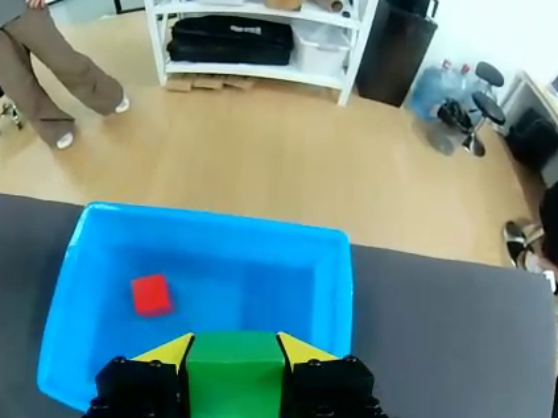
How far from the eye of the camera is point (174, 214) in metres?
0.206

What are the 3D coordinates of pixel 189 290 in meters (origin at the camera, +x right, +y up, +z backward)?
(-0.082, -0.075, -0.241)

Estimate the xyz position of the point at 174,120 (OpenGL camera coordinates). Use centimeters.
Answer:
(-53.8, 48.3, -136.4)

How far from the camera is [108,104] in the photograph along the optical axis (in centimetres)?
125.6

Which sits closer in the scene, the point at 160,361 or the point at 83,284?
the point at 160,361

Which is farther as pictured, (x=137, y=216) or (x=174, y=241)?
(x=174, y=241)

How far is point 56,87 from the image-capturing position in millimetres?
1511

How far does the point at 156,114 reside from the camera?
1385 mm

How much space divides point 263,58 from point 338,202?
35.51 inches

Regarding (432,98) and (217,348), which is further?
(432,98)

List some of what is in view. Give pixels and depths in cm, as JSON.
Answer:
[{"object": "blue box", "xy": [103, 273], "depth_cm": 22.2}, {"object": "red cube", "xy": [151, 296], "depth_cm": 20.7}, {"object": "green cube", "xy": [231, 383], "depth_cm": 7.9}]

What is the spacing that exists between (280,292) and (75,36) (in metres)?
3.405

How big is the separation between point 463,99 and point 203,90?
1.675 meters

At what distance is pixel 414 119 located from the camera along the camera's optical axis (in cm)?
165.2

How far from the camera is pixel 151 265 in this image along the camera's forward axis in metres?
0.246

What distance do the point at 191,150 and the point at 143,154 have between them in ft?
0.809

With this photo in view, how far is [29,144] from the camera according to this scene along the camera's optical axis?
122.1 centimetres

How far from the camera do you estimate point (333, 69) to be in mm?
1427
